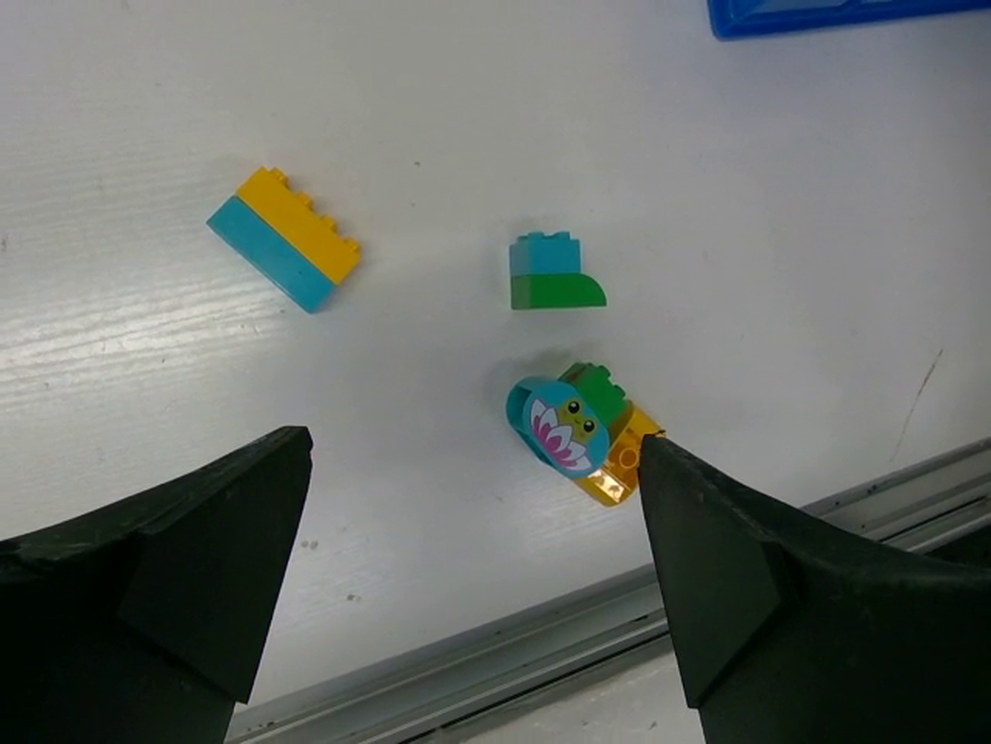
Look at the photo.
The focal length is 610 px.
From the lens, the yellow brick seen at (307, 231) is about 0.299 m away.
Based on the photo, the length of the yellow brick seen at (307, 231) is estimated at 0.062 m.
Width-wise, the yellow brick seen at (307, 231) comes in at 0.019 m.
